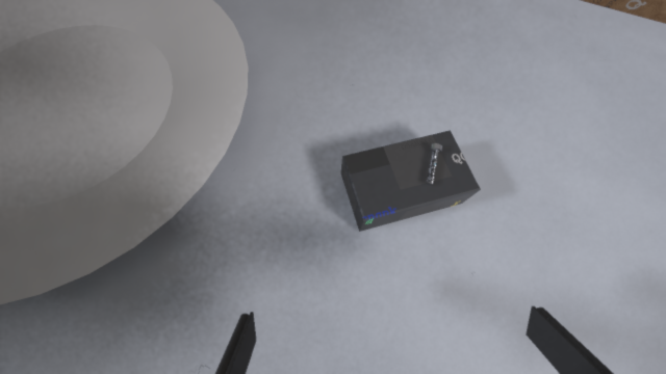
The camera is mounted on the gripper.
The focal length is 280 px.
Input: From where this photo was taken, how far away is the bolt?
a) 29.9 cm
b) 6.8 cm
c) 14.3 cm
Output: c)
Input: Do we move right or left to line up with the plate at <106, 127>?
a) right
b) left
Output: b)
Input: Is the point at <425, 115> to the gripper's left or to its right?
a) right
b) left
Output: a)
Input: For this image, determine the depth of the box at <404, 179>.
a) 21.6 cm
b) 14.2 cm
c) 9.3 cm
d) 33.0 cm
Output: b)
Input: The gripper should point straight at the box. How far must it move in each in-plane direction?
a) right: 1.8 cm; down: 3.1 cm
b) right: 1.8 cm; up: 3.1 cm
Output: b)
Input: Camera view: the bolt left or right of the gripper?
a) left
b) right
Output: b)
Input: For alignment with the point at <584, 41>, is a left correction of the hand required?
a) Yes
b) No
Output: b)
